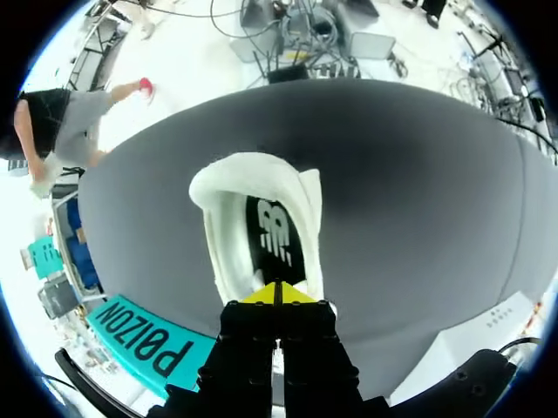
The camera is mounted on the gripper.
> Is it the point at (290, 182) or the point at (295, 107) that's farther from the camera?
The point at (295, 107) is further.
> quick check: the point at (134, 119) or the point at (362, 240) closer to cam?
The point at (362, 240) is the nearer one.
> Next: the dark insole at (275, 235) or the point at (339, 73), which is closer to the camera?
The dark insole at (275, 235).
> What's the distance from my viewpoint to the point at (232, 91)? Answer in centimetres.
Depth: 90.9cm.
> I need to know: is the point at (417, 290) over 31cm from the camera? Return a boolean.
False
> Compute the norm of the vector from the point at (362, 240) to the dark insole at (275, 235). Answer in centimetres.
It's about 10.0cm.
